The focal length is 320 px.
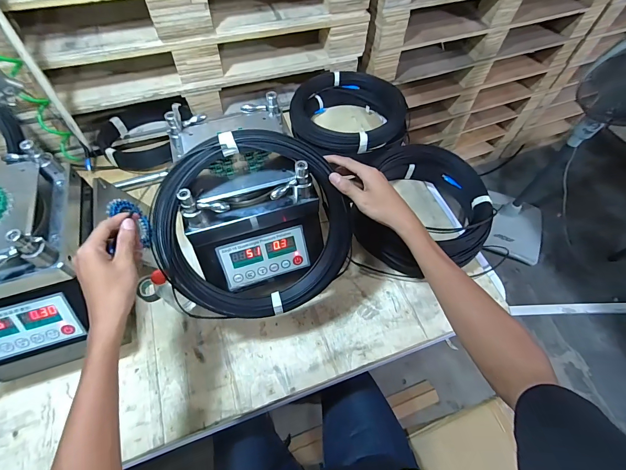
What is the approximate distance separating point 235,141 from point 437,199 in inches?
22.42

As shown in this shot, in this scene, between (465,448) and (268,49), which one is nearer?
(465,448)

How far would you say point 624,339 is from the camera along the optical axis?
4.384 feet

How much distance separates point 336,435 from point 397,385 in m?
0.737

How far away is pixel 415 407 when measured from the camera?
1224mm

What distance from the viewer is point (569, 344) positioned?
132.8 cm

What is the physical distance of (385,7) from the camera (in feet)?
3.057

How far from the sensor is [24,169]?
512mm

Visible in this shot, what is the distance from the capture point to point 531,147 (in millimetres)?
1876

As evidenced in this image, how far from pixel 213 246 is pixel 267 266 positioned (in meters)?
0.101

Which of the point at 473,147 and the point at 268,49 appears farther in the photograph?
the point at 473,147

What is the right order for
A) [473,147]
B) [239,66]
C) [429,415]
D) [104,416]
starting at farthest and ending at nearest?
1. [473,147]
2. [429,415]
3. [239,66]
4. [104,416]

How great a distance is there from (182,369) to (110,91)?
761mm

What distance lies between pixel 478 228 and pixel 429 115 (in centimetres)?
85.9

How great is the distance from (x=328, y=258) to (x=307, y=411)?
0.867 m

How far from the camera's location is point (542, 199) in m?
1.576

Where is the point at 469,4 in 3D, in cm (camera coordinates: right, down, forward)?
(52.7, -77.7, 108.9)

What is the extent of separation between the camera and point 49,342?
52.0 cm

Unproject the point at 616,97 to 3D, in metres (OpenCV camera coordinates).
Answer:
(0.901, -0.407, 0.959)

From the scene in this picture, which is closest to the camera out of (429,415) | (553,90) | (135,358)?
(135,358)

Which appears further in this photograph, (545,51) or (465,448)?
(545,51)

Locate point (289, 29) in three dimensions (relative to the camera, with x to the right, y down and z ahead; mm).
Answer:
(-64, -556, 873)

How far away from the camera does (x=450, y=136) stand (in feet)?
4.785
